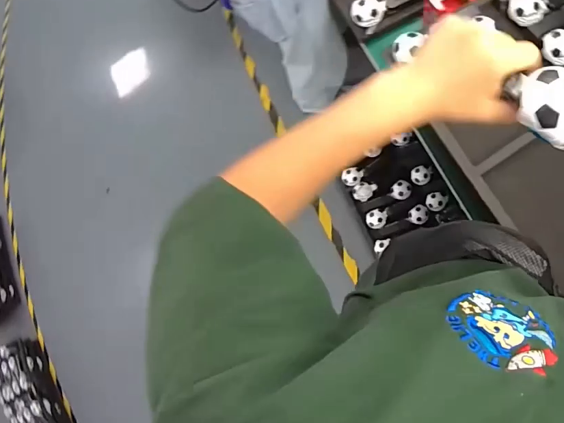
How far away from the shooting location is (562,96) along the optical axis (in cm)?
23.7

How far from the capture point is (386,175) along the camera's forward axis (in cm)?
140.6

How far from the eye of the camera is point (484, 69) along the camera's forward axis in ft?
0.911

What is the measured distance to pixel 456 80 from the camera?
11.42 inches

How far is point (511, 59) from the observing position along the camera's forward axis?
0.267m

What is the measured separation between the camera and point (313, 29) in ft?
2.978

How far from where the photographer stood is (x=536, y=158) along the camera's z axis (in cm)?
55.7

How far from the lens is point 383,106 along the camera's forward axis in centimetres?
32.0
